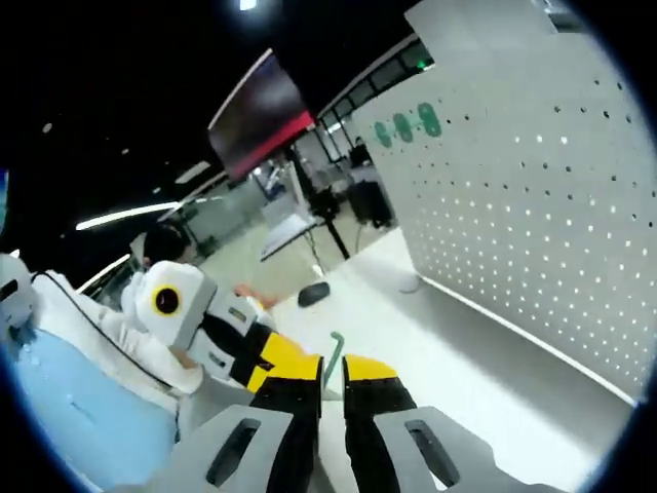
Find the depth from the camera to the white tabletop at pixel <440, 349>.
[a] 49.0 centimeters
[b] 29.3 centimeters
b
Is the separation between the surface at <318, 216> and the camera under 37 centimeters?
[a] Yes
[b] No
b
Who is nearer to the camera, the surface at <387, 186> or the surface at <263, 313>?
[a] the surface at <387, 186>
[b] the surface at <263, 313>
b
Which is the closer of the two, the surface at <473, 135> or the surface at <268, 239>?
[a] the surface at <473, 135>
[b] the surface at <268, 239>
a
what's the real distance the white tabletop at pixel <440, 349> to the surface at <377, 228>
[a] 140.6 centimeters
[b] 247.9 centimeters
b
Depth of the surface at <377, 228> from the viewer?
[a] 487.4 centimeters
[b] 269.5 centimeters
b
